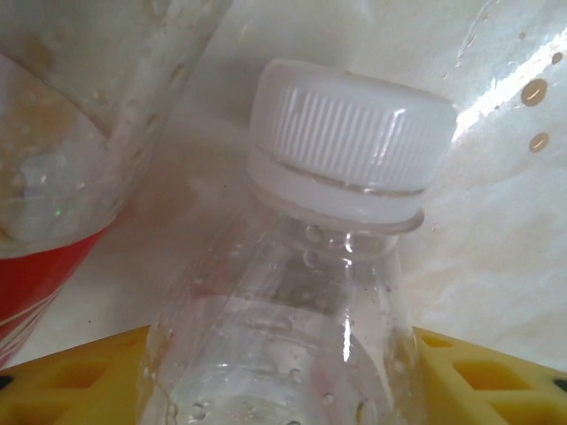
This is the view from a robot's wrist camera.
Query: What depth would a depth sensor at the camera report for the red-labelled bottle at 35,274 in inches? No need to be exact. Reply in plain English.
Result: The estimated depth of the red-labelled bottle at 35,274 from the camera is 2 inches.
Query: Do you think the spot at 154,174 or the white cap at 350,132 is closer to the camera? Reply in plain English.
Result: Measured from the camera, the closer of the spot at 154,174 and the white cap at 350,132 is the white cap at 350,132.
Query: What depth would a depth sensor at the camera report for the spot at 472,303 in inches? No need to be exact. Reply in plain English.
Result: The depth of the spot at 472,303 is 4 inches.
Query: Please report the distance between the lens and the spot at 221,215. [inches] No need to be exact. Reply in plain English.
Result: The spot at 221,215 is at a depth of 4 inches.
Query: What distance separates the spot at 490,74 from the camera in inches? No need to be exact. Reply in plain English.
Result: The depth at the spot at 490,74 is 3 inches.
